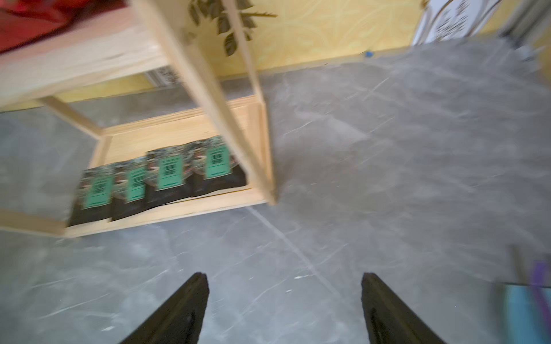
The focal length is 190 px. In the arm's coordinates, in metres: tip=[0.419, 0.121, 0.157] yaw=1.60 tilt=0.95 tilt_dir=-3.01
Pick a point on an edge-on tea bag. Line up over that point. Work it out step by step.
Edge-on tea bag: at (219, 173)
Where the gripper would land: (301, 281)
Offset right in the image ≈ -0.110 m
Offset up in the image ≈ 0.127 m
Image right, in the arm's axes = (cos(yaw), sin(yaw)) = (cos(1.60), sin(1.60)) = (-0.029, 1.000)
Image up, in the arm's axes = (-sin(yaw), cos(yaw)) = (-1.000, -0.029)
Move = offset right × image right + offset up × image up = -0.110 × (-0.029, 1.000) + 0.127 × (-1.000, -0.029) = (-0.124, -0.114) m
New position = tip + move = (0.419, 0.121) + (-0.124, -0.114) = (0.295, 0.007) m
Distance to move = √((-0.124)² + (-0.114)²) = 0.168 m
Lined up before moving (within 0.02 m)? 0.168 ≥ 0.02, so no
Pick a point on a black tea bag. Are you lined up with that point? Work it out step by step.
Black tea bag: at (129, 189)
Where the gripper would land: (301, 281)
Offset right in the image ≈ -0.249 m
Offset up in the image ≈ 0.111 m
Image right, in the arm's axes = (cos(yaw), sin(yaw)) = (cos(1.60), sin(1.60)) = (-0.029, 1.000)
Image up, in the arm's axes = (-sin(yaw), cos(yaw)) = (-1.000, -0.029)
Move = offset right × image right + offset up × image up = -0.249 × (-0.029, 1.000) + 0.111 × (-1.000, -0.029) = (-0.104, -0.252) m
New position = tip + move = (0.419, 0.121) + (-0.104, -0.252) = (0.315, -0.131) m
Distance to move = √((-0.104)² + (-0.252)²) = 0.273 m
Lined up (within 0.02 m)? 0.273 ≥ 0.02, so no
